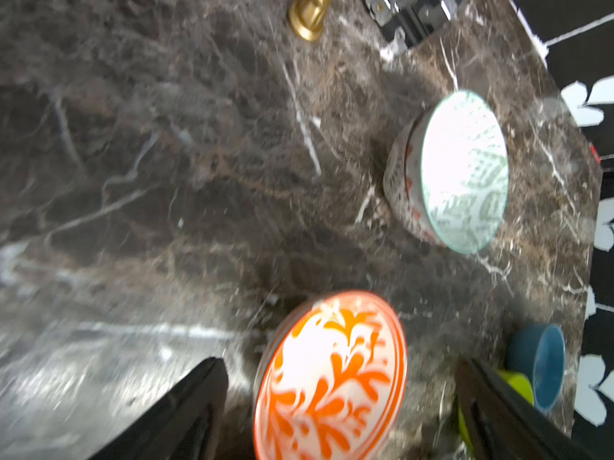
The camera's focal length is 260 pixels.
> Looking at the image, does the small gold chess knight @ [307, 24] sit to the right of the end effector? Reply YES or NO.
NO
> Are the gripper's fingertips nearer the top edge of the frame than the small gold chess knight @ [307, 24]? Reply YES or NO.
NO.
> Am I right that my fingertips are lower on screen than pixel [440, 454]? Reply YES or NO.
NO.
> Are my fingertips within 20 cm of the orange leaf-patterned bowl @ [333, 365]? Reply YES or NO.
YES
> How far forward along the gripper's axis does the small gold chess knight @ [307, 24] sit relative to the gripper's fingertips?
The small gold chess knight @ [307, 24]: 175 mm.
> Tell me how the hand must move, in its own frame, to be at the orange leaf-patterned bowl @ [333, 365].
It's 6 mm left, 95 mm down and 70 mm forward.
